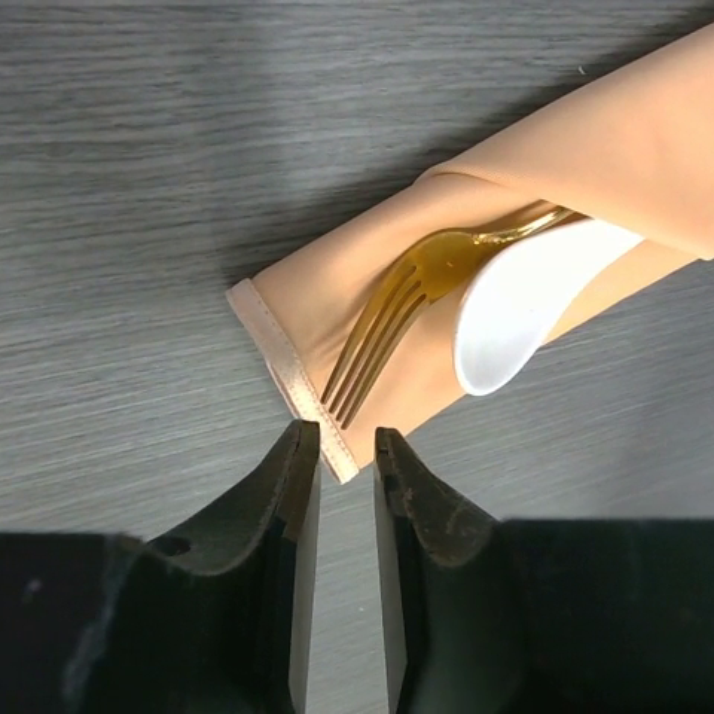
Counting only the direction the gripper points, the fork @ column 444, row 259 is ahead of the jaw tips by 5 centimeters.
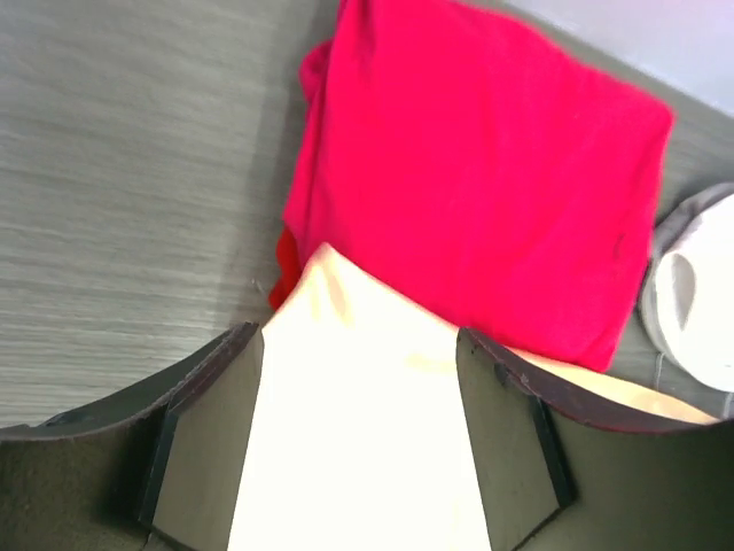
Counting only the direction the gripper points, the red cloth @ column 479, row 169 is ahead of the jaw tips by 14 centimeters.
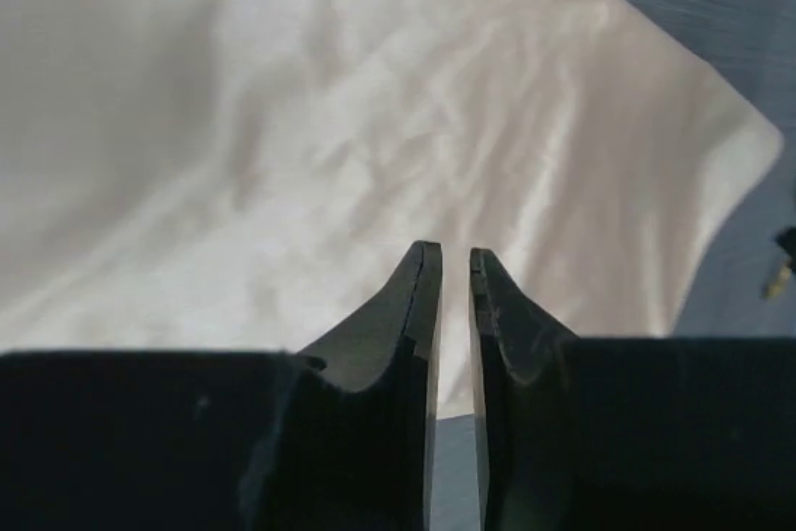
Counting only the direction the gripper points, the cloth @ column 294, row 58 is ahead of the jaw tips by 8 centimeters.
